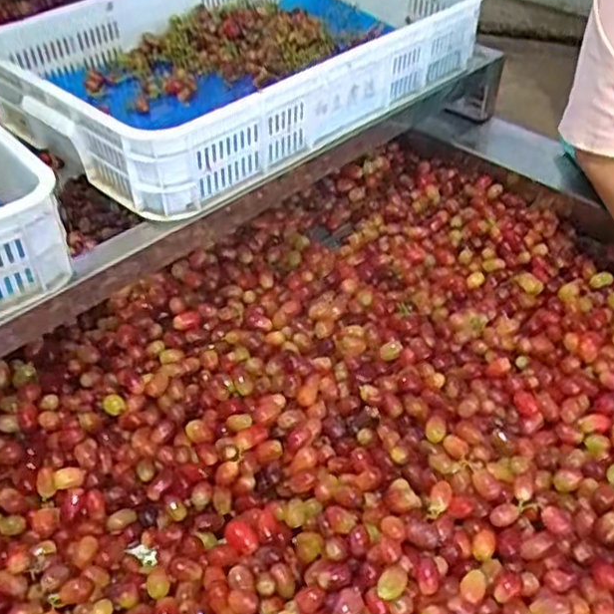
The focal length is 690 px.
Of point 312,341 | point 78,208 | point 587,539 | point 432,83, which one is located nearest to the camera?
point 587,539

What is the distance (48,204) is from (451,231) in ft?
1.816

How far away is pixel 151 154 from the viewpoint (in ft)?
2.262

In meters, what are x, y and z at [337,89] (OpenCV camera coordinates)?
(0.035, -0.251, 0.800)

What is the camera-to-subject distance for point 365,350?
80.6cm

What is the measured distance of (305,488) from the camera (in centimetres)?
64.6

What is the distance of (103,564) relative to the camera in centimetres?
60.6

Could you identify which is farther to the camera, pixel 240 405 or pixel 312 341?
pixel 312 341

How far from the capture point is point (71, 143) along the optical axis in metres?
0.805

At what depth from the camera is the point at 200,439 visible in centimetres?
70.0

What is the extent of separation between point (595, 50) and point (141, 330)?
22.61 inches

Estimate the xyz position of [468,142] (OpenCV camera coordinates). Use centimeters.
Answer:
(25.7, -26.2, 110.4)

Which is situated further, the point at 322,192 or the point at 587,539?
the point at 322,192

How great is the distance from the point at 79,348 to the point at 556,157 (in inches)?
28.58

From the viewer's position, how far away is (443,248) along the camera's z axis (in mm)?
943

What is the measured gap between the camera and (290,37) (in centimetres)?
95.3

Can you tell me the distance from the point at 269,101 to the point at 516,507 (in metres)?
0.465

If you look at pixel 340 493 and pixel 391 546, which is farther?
pixel 340 493

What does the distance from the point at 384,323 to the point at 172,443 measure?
29.5 cm

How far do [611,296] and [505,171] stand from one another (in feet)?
0.907

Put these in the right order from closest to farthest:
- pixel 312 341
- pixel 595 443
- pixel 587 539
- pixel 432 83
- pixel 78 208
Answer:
pixel 587 539
pixel 595 443
pixel 312 341
pixel 432 83
pixel 78 208

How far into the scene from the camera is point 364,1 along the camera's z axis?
1.042 m

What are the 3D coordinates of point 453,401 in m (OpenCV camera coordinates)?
(0.156, 0.101, 0.738)
